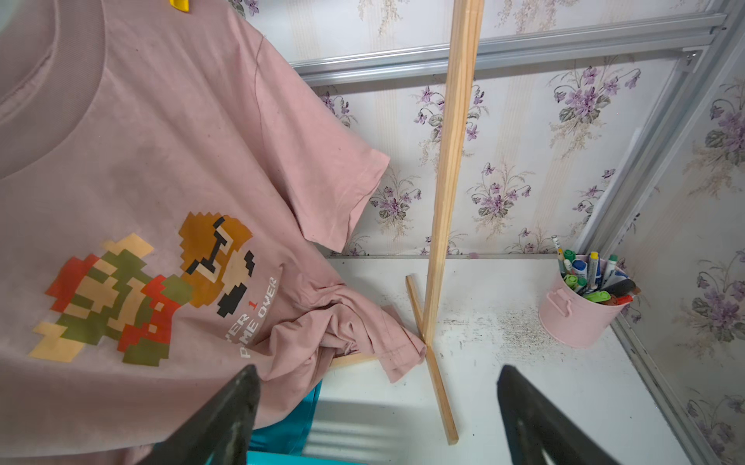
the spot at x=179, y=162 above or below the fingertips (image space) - above
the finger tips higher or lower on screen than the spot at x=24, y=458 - higher
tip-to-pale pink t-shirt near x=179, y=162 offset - 8.1 inches left / 1.0 inches up / 8.2 inches forward
